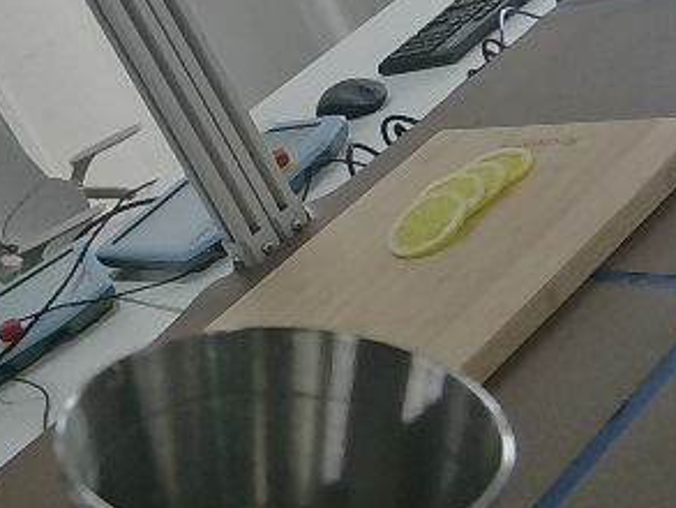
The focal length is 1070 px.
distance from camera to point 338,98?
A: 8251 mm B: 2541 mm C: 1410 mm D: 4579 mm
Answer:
C
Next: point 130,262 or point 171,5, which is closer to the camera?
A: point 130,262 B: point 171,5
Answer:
B
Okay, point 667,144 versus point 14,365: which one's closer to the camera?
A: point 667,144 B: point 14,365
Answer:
A
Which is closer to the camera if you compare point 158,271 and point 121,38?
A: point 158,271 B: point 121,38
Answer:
B
